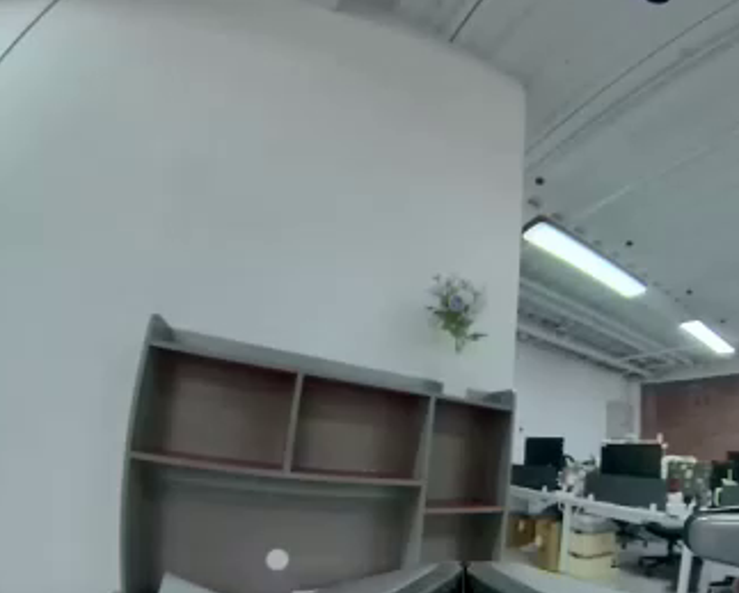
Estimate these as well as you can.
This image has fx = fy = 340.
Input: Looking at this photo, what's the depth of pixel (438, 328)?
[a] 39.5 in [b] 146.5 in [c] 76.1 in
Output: a
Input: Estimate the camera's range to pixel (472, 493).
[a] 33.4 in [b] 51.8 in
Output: a
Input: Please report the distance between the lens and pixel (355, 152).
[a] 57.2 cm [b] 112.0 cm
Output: b
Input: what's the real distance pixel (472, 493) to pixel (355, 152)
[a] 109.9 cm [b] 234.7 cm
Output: a
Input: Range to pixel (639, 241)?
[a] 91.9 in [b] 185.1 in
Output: a
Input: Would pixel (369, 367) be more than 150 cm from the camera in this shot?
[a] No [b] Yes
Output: a
